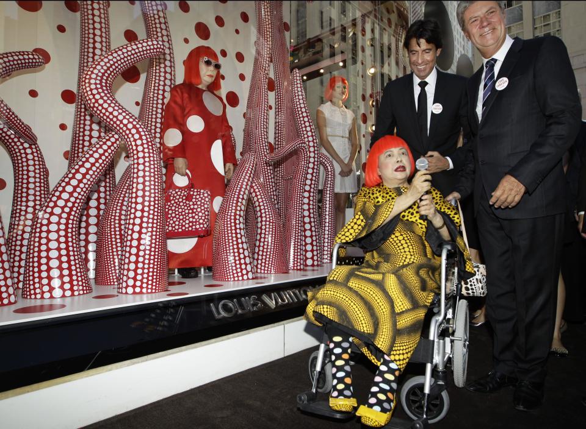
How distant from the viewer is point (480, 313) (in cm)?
336

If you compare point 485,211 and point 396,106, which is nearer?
point 485,211

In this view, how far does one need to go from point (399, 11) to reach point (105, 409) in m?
5.47

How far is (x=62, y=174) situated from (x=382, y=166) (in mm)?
2227

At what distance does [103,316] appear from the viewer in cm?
175

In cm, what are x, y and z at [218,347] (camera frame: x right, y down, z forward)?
(-40, 71, 216)

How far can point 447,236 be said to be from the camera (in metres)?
1.87

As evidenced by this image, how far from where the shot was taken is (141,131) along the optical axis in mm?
2244

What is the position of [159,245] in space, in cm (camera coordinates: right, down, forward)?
(-74, 18, 226)

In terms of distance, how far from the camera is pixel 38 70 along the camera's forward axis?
8.99 ft

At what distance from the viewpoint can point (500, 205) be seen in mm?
1884

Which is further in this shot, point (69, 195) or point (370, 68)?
point (370, 68)

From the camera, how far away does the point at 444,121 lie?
2.47 m

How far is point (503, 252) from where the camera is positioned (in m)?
2.02

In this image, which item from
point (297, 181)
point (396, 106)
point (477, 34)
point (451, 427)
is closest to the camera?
point (451, 427)

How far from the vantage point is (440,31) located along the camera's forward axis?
2.51 metres

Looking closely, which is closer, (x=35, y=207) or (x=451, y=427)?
(x=451, y=427)

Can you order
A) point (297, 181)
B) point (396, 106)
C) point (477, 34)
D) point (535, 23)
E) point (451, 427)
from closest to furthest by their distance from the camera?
point (451, 427) → point (477, 34) → point (396, 106) → point (297, 181) → point (535, 23)

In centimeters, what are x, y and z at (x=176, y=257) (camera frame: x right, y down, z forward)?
(-83, 31, 288)

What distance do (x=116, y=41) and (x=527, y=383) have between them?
3.45 metres

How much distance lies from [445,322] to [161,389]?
4.50ft

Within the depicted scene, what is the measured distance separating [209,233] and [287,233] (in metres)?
0.73

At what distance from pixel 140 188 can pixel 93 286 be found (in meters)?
0.75
